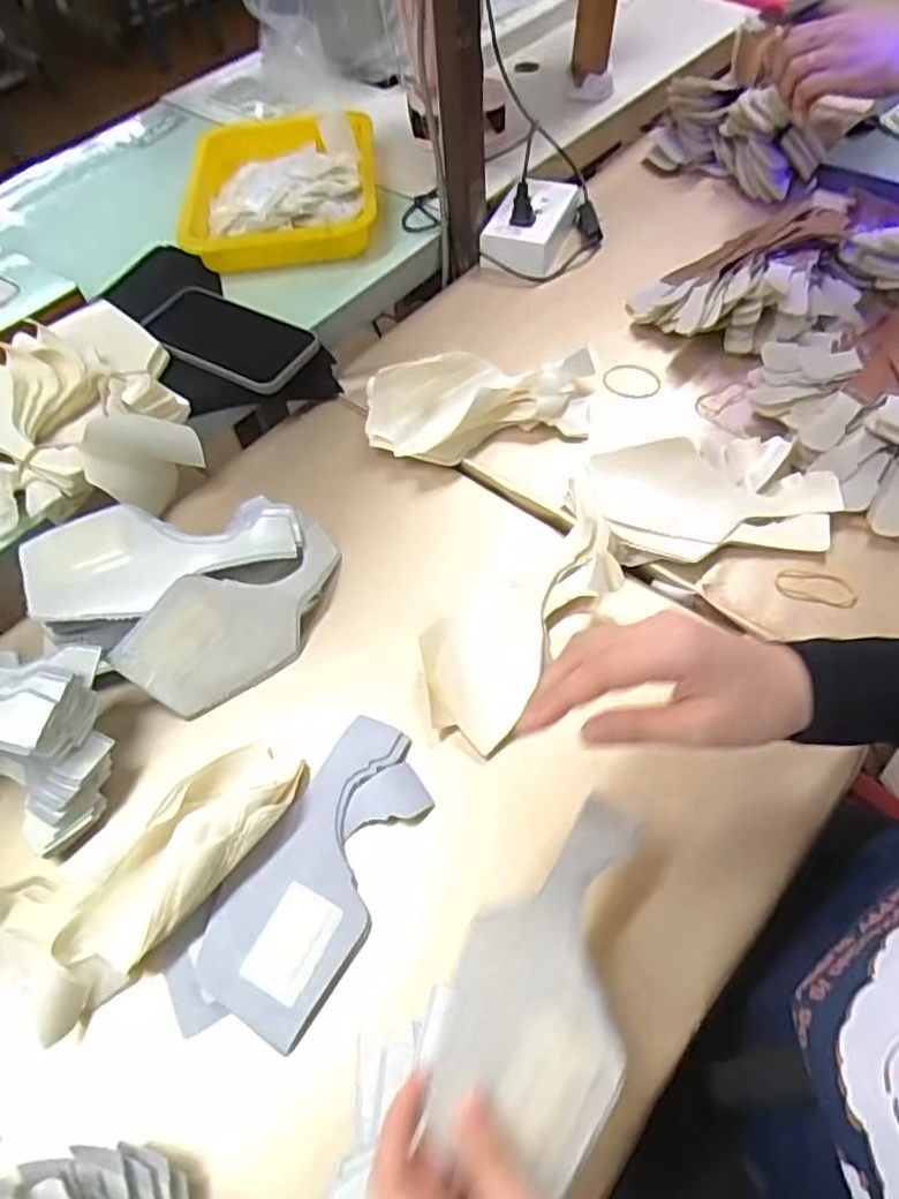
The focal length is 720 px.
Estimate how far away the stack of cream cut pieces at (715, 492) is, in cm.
55.6
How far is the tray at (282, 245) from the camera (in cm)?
79.4
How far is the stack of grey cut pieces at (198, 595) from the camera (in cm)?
51.9
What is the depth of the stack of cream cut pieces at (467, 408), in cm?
62.0
